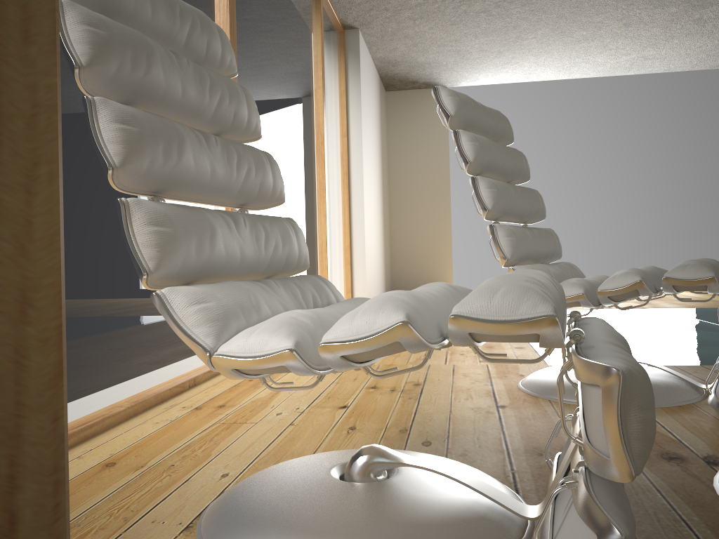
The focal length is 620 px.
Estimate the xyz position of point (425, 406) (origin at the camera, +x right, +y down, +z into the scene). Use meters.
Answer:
(0.19, 0.44, 1.77)

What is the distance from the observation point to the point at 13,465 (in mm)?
355

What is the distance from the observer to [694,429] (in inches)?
57.6

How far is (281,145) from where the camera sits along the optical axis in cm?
343

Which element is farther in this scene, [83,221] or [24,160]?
[83,221]

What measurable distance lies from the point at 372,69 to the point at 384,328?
589cm

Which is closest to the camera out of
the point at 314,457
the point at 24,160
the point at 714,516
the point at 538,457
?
the point at 24,160

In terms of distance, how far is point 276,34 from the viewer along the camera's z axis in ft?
11.1

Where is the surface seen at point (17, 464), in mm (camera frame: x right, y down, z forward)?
(-196, 122, 357)

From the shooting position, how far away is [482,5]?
16.5ft

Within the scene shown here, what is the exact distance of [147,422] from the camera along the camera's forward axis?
5.50 feet

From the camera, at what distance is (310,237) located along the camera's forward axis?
4046 millimetres

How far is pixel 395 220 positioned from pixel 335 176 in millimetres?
2645

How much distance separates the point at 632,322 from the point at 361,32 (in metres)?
3.41

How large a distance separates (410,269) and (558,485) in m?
6.69

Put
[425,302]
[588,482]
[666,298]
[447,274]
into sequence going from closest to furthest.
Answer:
[588,482] < [425,302] < [666,298] < [447,274]

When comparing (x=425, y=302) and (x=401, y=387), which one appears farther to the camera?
(x=401, y=387)

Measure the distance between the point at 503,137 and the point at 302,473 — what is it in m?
1.62

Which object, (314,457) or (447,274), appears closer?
(314,457)

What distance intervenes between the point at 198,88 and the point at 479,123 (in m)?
1.19

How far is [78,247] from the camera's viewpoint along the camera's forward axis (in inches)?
61.0

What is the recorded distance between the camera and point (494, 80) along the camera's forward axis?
23.6 feet

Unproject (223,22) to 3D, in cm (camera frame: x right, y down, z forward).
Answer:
(-57, -95, 259)
